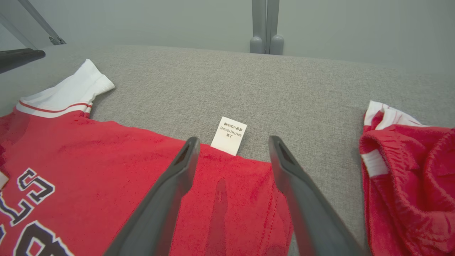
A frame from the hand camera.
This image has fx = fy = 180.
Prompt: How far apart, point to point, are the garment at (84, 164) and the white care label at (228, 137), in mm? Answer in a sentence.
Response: The distance of the garment at (84, 164) from the white care label at (228, 137) is about 149 mm.

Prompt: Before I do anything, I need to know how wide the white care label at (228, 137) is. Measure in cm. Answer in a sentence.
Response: The white care label at (228, 137) is approximately 2.4 cm in width.

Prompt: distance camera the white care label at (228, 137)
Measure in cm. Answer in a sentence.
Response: The distance from the camera to the white care label at (228, 137) is 16.1 cm.

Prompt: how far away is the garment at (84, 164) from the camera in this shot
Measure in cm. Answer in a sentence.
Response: The distance between the lens and the garment at (84, 164) is 17.3 cm.

